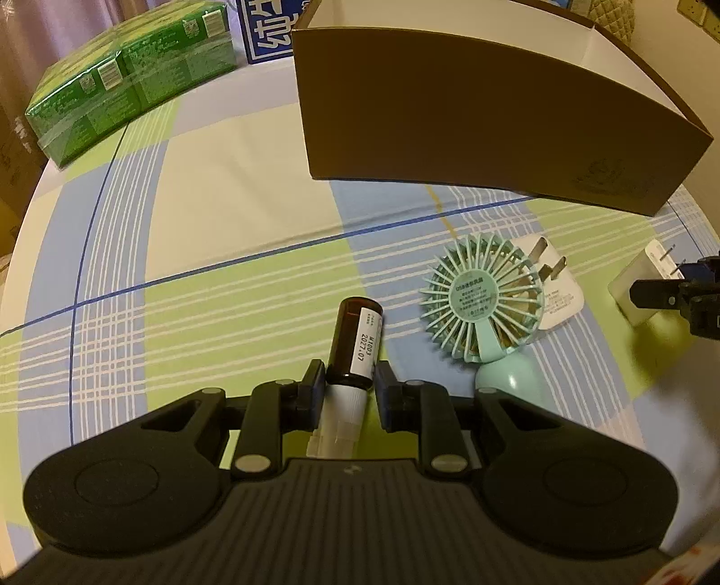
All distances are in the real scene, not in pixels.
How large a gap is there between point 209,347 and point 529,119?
0.803ft

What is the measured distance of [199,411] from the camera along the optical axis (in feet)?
0.26

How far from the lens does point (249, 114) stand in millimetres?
291

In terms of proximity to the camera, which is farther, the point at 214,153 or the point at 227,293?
the point at 214,153

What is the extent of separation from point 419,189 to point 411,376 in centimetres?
13.7

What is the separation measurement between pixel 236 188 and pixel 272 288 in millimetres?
95

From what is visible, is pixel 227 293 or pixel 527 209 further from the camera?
pixel 527 209

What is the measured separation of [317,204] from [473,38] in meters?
0.15

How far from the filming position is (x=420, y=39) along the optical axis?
139 millimetres

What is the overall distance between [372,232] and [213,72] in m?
0.31

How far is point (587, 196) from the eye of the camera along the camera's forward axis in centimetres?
22.8

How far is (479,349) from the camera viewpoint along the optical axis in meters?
0.14

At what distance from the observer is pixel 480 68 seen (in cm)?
14.9

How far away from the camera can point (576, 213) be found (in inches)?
9.09

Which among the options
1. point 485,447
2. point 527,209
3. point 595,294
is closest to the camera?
point 485,447

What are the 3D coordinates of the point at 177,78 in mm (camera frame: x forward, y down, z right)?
(301, -246, -206)

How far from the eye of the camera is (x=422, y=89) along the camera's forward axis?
0.554 ft

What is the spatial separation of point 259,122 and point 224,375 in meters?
0.23

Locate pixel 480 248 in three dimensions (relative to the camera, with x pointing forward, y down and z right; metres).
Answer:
(0.153, -0.019, 0.062)

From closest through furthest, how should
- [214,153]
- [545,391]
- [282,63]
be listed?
[545,391] < [214,153] < [282,63]

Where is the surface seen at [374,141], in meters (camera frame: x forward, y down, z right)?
(0.208, -0.096, 0.015)

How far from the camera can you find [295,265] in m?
0.21

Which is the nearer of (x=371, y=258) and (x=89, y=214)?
(x=371, y=258)
